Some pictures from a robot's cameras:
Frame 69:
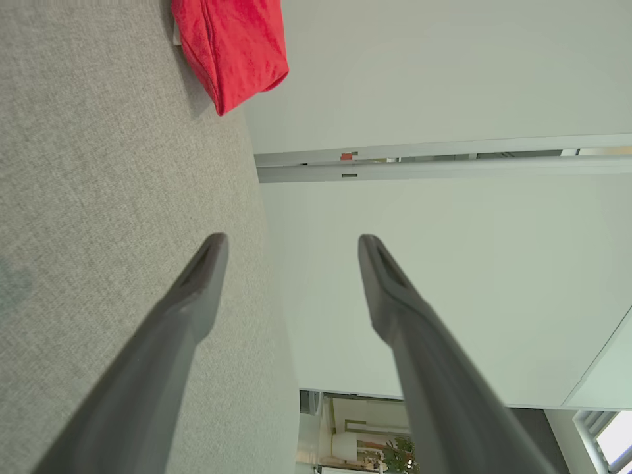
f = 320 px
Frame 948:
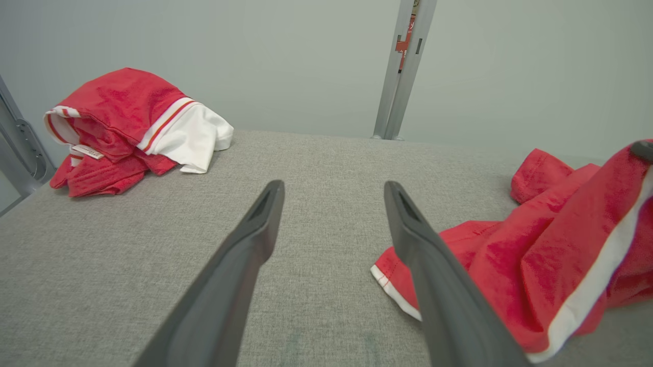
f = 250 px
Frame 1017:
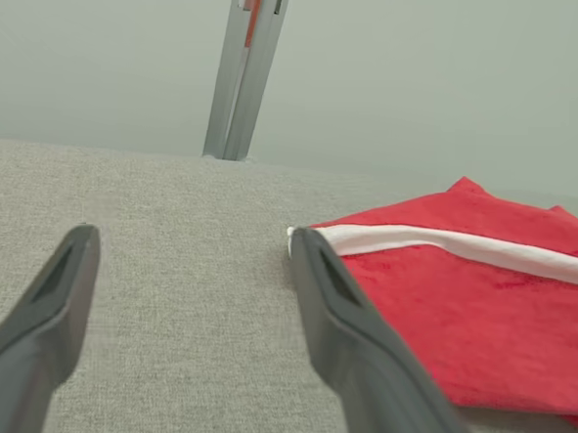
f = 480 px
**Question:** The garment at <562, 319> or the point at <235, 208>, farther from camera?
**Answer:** The point at <235, 208>.

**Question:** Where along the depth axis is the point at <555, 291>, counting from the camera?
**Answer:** About 0.301 metres.

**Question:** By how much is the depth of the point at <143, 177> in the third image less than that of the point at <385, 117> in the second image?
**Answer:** 0.315 metres.

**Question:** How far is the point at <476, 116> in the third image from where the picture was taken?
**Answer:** About 0.896 metres.

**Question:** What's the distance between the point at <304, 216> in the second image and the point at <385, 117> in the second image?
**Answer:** About 0.529 metres.

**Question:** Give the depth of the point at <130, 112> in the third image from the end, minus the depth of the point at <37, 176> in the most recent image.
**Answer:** -0.179 metres.

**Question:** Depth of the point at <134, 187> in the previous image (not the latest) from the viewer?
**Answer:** About 0.268 metres.

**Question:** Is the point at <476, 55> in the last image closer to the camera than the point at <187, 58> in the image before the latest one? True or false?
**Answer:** False.

